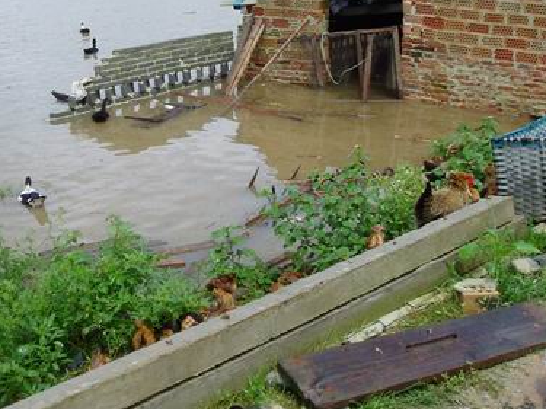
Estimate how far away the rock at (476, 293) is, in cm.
541.8
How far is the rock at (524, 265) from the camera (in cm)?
579.7
